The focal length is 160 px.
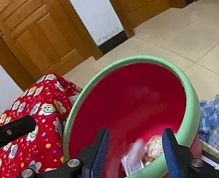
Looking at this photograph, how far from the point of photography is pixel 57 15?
1.633m

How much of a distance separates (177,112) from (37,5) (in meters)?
1.805

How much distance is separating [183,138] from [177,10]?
2166 mm

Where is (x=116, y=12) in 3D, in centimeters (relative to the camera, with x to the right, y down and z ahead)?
(5.8, -83.8, 162.7)

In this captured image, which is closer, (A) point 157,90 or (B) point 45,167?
(B) point 45,167

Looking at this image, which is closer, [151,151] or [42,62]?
[151,151]

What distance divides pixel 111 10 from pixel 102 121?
153.5cm

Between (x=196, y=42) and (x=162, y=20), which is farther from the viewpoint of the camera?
(x=162, y=20)

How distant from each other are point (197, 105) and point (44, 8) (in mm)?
1856

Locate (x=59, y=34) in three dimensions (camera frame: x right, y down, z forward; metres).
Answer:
(-0.592, -0.621, 1.745)

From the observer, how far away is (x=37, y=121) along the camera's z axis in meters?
0.294

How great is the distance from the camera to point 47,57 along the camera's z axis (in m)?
1.830

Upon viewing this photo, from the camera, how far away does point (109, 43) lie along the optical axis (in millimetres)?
1771

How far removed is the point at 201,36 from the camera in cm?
118.2

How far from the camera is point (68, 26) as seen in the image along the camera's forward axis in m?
1.729

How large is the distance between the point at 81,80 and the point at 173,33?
103.2cm

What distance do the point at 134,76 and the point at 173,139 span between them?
0.238m

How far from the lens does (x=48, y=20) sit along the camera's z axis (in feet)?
5.337

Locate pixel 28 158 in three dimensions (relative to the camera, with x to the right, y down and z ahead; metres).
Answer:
(-0.146, 0.116, 0.237)

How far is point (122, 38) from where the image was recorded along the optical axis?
1785mm

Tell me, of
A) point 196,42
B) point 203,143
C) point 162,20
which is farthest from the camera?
point 162,20

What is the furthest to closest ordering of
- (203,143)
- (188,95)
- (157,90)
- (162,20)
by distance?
(162,20), (203,143), (157,90), (188,95)

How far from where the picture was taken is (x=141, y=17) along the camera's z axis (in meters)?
1.947
